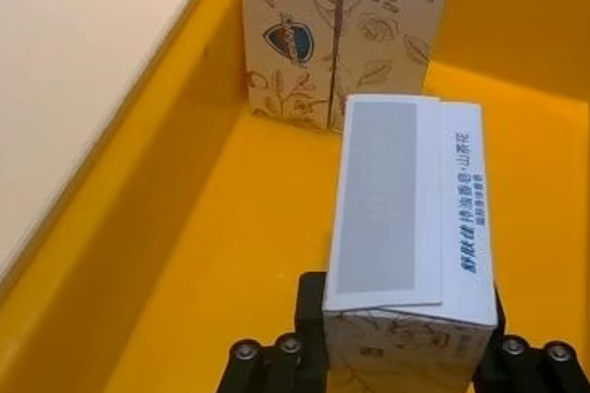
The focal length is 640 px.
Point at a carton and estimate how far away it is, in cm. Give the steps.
Pixel: (411, 298)
Edges: (330, 262), (490, 262)
Size in the image = 490 − 330 = 160 px
True size ≈ 3.5 cm
Depth = focal length × true size / size in the image = 640 × 3.5 / 160 = 14.0 cm
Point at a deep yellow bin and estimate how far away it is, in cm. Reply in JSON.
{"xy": [173, 253], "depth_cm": 23.7}
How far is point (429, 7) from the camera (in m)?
0.216
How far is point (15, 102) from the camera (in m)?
0.274
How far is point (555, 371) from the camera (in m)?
0.143
